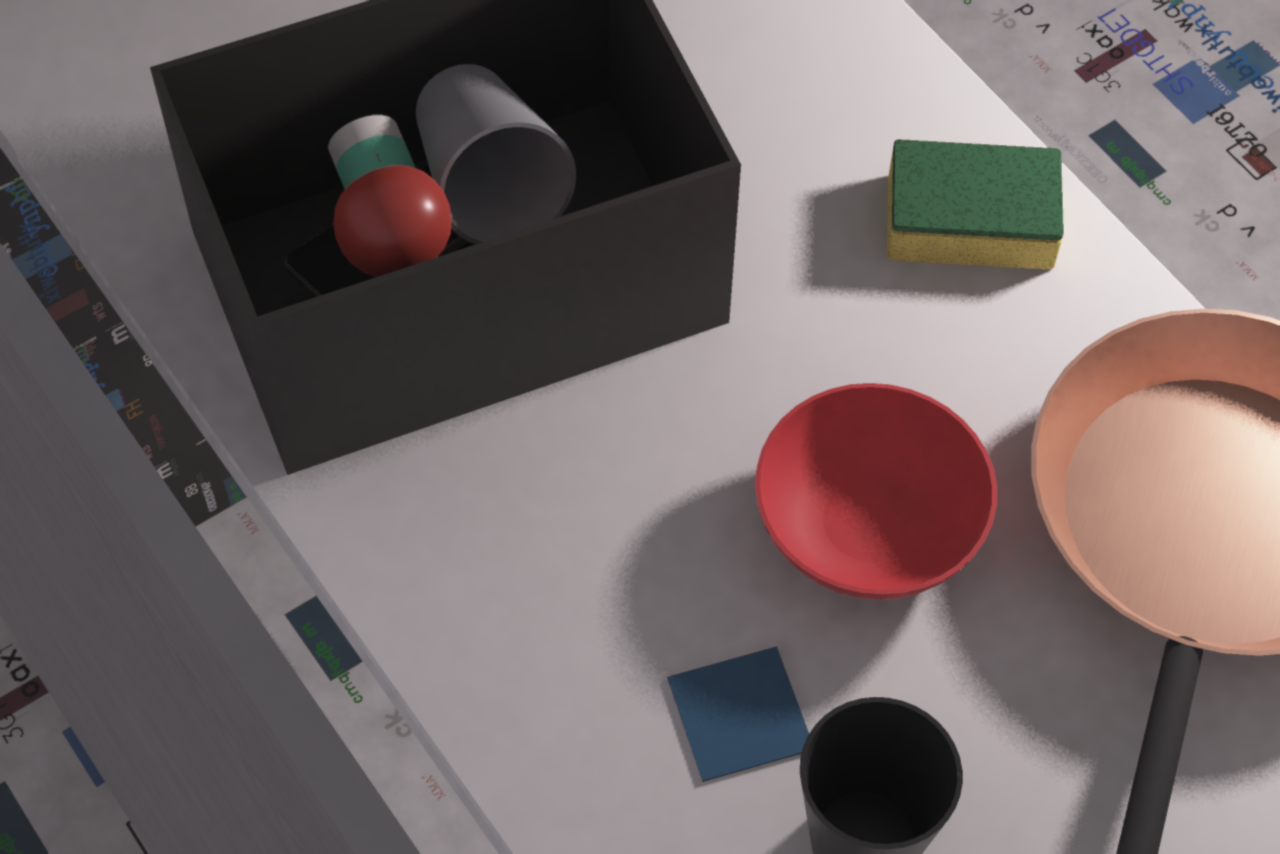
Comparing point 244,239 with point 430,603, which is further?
point 244,239

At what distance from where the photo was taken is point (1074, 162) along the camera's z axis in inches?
107.11

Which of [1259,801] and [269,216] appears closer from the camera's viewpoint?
[1259,801]

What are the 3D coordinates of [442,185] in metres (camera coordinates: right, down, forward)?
(-0.118, -0.144, 1.432)

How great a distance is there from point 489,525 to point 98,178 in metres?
0.377

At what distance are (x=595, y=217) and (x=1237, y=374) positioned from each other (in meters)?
0.436

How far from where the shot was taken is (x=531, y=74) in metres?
1.581

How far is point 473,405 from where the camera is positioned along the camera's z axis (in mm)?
1510

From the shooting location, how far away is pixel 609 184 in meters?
1.603

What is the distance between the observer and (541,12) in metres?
1.533

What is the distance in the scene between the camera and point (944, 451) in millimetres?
1477

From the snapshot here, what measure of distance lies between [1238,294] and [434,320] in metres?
1.448

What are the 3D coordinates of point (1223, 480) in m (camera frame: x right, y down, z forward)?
(0.363, 0.033, 1.490)

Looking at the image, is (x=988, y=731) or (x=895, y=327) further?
(x=895, y=327)

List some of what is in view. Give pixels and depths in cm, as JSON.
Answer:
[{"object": "tile", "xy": [739, 713], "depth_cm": 140.8}]

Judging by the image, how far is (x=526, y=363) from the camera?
149.3cm

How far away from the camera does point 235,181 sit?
1551 millimetres

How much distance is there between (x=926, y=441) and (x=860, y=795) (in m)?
0.233
